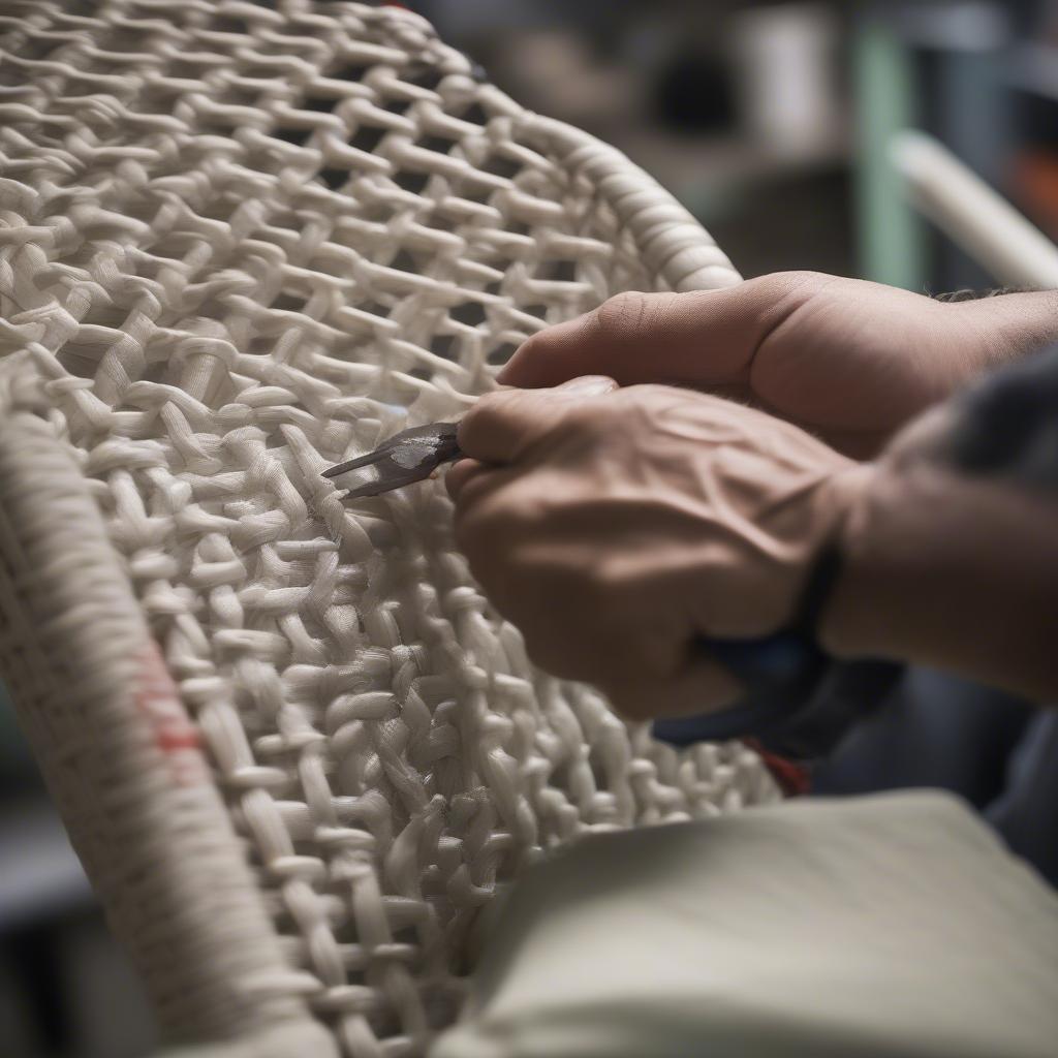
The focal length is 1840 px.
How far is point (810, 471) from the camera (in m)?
0.481
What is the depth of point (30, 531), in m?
0.454
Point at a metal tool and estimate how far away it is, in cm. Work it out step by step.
Pixel: (767, 667)
Edge pixels: (369, 452), (851, 722)
Span in the image = sqrt((851 - 369)^2 + (722 - 452)^2) = 552 px
Actual span ≈ 14.5 cm
Distance from the camera = focal length * actual span / span in the image = 1840 * 14.5 / 552 = 48.3 cm
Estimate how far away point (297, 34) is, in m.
0.626
